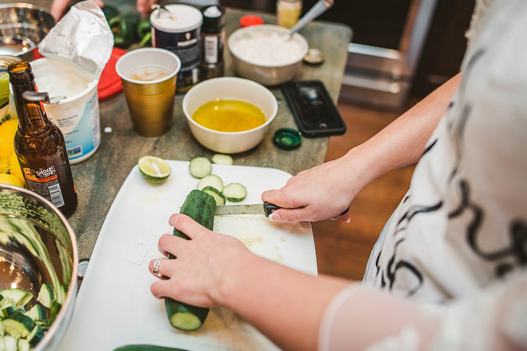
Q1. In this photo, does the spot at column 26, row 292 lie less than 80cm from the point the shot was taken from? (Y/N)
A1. Y

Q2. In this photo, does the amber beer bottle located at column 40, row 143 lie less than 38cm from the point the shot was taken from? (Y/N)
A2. N

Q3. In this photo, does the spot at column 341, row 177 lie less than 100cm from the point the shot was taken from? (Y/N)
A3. Y

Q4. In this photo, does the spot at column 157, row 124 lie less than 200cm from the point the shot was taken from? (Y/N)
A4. Y

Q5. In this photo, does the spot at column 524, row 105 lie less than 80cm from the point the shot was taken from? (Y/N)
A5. Y

